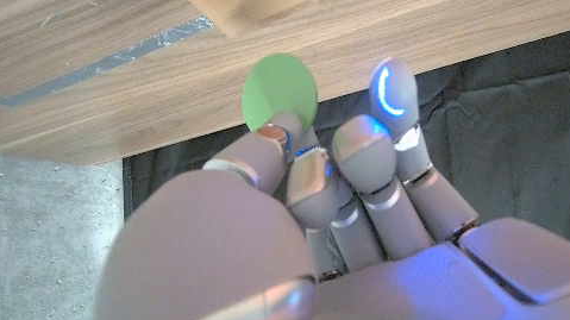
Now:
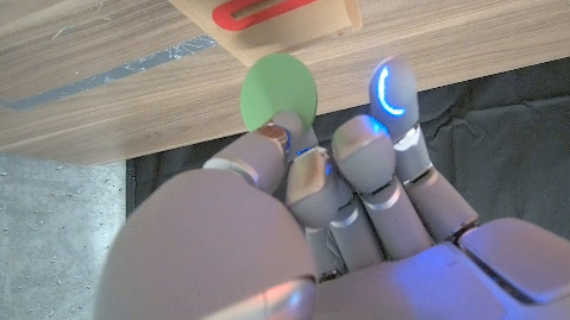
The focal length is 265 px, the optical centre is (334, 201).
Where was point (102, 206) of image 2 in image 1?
[101, 206]
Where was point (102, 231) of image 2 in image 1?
[101, 231]
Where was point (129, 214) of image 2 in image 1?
[128, 215]
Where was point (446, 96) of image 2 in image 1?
[439, 79]
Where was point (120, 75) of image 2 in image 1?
[111, 65]
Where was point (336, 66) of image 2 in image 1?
[326, 49]
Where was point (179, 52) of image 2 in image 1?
[168, 39]
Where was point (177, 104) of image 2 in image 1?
[170, 95]
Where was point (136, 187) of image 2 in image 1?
[133, 186]
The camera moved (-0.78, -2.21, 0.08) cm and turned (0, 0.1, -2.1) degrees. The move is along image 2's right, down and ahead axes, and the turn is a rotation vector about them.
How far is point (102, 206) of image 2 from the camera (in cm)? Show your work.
Same point in image 1: (101, 206)
Lens distortion: small
Corrected for the turn = (101, 206) rotated by (0, -0.1, 2.1) degrees = (100, 197)
Parallax in y = 197 − 206 = -9 px, too small to triangulate
Depth by eye ≈ 67.1 cm
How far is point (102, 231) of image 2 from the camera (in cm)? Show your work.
Same point in image 1: (101, 231)
Lens distortion: small
Corrected for the turn = (101, 231) rotated by (0, -0.1, 2.1) degrees = (99, 222)
Parallax in y = 222 − 231 = -9 px, too small to triangulate
Depth by eye ≈ 66.4 cm
